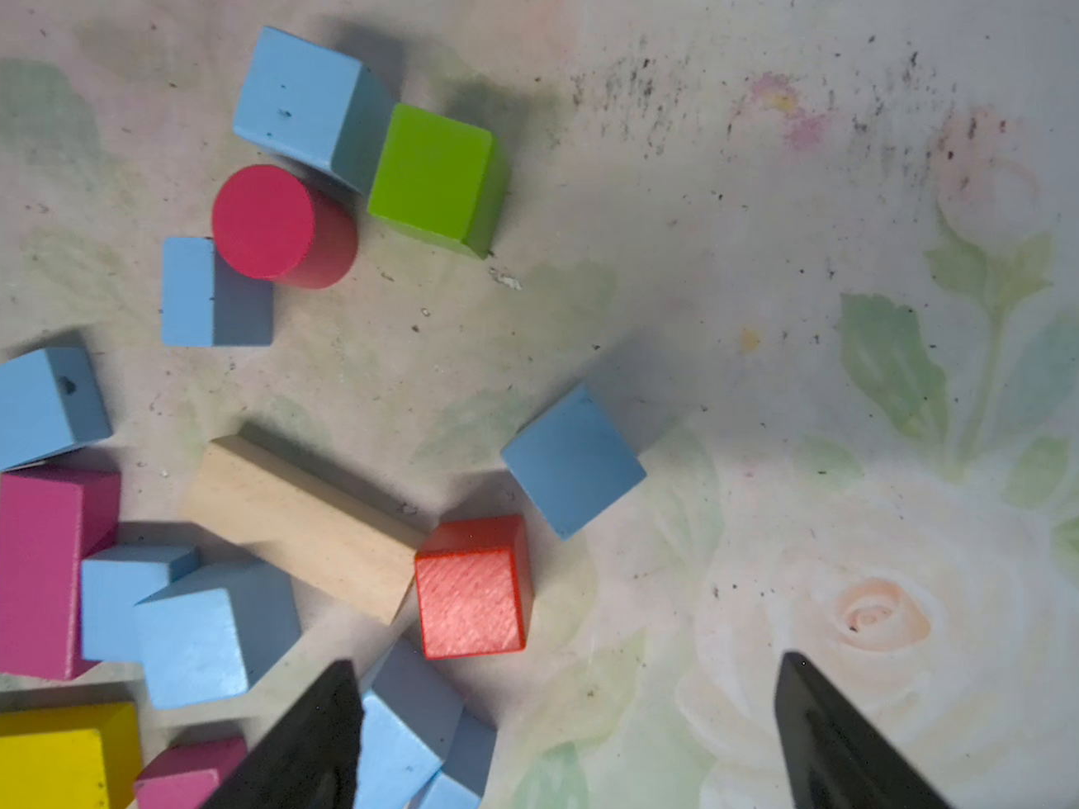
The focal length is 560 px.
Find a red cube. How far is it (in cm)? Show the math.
Location: (473, 561)
Opposite edges: (418, 594), (530, 581)
Size in pixels = sqrt((530 - 418)^2 + (594 - 581)^2) = 113 px
True size: about 3.2 cm
Depth = focal length * true size / size in pixels = 560 * 3.2 / 113 = 15.9 cm
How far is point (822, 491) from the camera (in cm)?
18.3
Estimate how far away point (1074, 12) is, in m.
0.177
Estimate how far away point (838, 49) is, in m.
0.179
